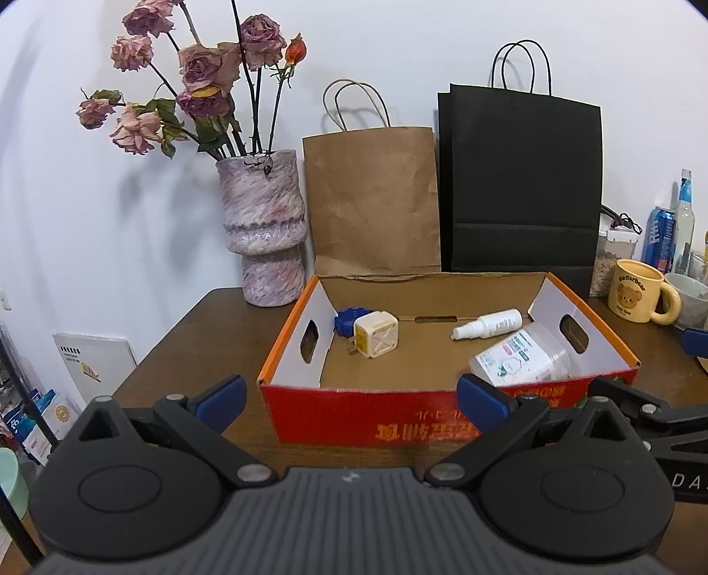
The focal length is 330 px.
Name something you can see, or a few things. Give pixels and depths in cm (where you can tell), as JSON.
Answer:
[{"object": "small white spray bottle", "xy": [489, 324], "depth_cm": 38.5}, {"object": "printed label", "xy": [520, 361], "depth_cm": 26.3}, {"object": "open red-and-orange cardboard box", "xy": [398, 420], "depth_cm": 23.8}, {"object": "dark wooden table", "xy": [190, 341], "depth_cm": 43.8}, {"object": "cream cube-shaped plug adapter", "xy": [376, 334], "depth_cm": 36.7}, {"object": "blue ridged cap", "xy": [348, 320]}]

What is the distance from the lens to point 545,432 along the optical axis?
0.262 ft

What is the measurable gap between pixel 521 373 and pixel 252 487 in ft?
0.848

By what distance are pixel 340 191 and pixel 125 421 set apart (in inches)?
18.53

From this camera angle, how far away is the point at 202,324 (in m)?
0.482

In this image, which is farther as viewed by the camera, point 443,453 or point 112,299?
point 112,299

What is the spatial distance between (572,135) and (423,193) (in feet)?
0.841

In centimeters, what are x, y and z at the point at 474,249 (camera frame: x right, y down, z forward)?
(17.6, -6.7, 45.2)

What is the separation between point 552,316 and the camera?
0.371 metres

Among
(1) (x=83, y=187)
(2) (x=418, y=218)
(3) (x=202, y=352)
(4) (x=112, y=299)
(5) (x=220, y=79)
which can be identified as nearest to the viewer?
(5) (x=220, y=79)

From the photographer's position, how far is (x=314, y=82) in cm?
47.0

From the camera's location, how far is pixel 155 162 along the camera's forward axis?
544 millimetres

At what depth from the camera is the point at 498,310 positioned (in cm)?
43.6

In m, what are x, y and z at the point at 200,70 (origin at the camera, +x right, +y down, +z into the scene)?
(-0.173, -0.258, 0.283)

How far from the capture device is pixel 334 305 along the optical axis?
0.456 meters

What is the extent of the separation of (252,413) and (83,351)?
883 millimetres

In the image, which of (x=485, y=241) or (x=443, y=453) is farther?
(x=485, y=241)

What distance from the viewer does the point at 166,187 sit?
56.4cm
